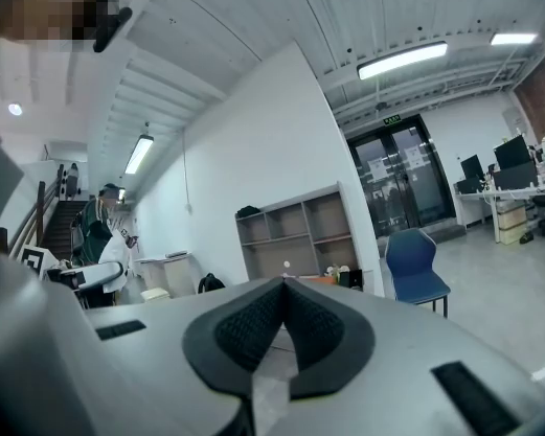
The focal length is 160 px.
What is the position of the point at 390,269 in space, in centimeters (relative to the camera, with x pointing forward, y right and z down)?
(113.0, 100.2, 47.2)

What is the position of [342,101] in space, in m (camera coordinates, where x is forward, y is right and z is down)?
(2.030, 1.158, -1.919)

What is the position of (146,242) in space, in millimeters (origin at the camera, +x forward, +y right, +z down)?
(3340, -3065, 660)

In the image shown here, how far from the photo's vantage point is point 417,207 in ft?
8.30

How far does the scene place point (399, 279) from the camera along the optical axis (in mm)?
1083

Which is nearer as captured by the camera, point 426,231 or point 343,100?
point 343,100

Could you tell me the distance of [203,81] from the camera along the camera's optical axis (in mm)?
1189

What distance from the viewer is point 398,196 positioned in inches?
108.29

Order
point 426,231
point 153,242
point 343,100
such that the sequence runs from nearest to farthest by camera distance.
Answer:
1. point 343,100
2. point 426,231
3. point 153,242

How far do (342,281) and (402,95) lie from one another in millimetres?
3362

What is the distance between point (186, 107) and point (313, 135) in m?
1.83

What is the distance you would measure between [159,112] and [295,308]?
2598 millimetres

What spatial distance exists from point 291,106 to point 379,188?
2901 mm

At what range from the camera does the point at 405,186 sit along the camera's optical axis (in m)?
2.64

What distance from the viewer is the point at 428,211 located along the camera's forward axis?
240.6 cm

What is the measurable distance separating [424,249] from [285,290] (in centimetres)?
156.3

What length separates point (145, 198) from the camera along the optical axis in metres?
3.20

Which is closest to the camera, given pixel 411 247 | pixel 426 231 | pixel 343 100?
pixel 411 247

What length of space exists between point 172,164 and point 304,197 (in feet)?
7.83

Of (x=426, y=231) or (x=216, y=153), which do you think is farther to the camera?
(x=426, y=231)

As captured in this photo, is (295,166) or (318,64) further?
(318,64)

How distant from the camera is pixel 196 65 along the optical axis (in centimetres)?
109.4

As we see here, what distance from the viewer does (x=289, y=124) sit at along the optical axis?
1115 mm
